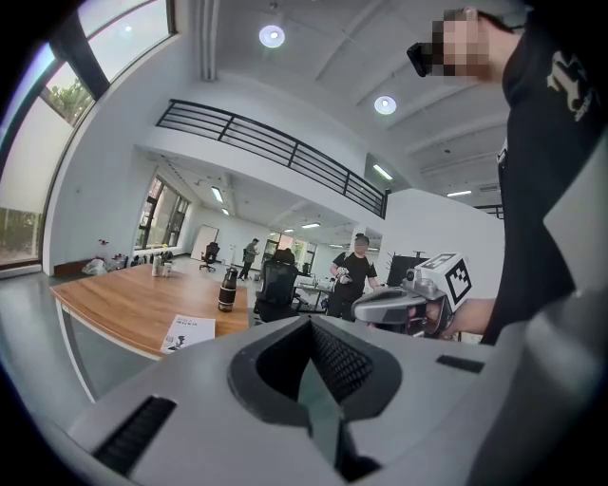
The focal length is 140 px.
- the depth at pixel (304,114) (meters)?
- 2.89 m
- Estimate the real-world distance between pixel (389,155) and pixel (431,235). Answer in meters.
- 3.04 m
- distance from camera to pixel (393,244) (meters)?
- 3.34 m
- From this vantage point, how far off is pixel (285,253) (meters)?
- 2.03 m
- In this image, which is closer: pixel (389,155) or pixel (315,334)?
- Pixel (315,334)
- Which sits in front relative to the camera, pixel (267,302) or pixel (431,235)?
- Pixel (267,302)
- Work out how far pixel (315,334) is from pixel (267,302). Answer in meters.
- 1.91 m
